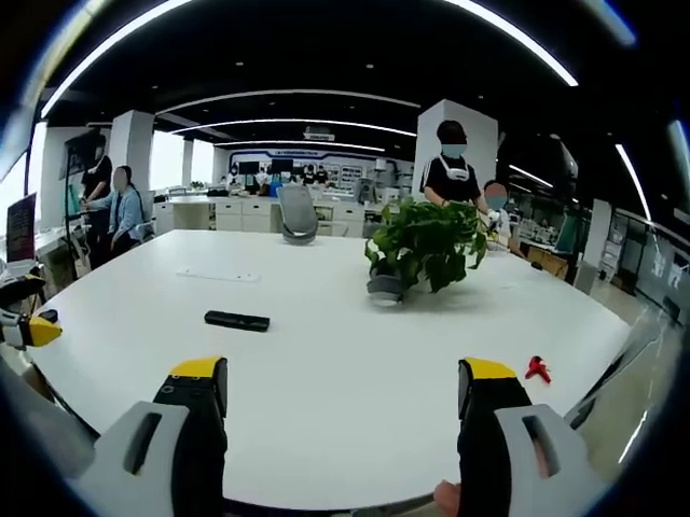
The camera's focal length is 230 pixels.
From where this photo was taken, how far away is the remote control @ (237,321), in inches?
17.0

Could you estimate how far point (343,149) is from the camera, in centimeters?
490.5

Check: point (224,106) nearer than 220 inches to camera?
yes

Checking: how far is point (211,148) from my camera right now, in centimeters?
506.9

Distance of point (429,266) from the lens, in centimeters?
58.1

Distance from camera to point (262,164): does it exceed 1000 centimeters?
no

